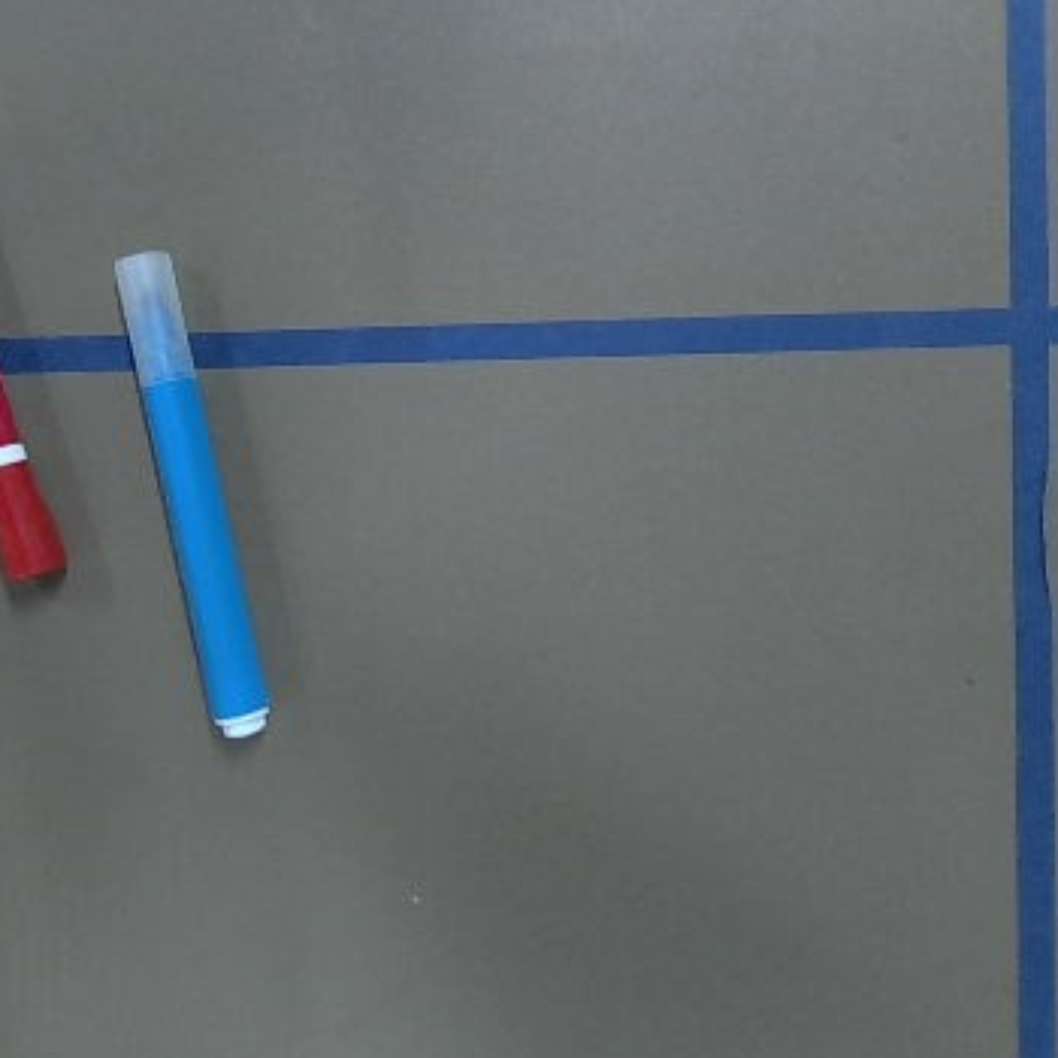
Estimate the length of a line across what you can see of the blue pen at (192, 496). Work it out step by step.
Real size ~ 13.3 cm
Endpoints: (139, 254), (246, 735)
Size in pixels = sqrt((246 - 139)**2 + (735 - 254)**2) = 493 px
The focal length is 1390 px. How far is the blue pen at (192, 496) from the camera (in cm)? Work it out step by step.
Depth = focal length * real size / size in pixels = 1390 * 13.3 / 493 = 37.5 cm
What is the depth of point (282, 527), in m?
0.39
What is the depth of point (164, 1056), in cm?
39.1
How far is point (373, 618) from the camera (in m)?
0.39
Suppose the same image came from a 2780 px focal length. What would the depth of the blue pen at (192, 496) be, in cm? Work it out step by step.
Depth = focal length * real size / size in pixels = 2780 * 13.3 / 493 = 75.0 cm
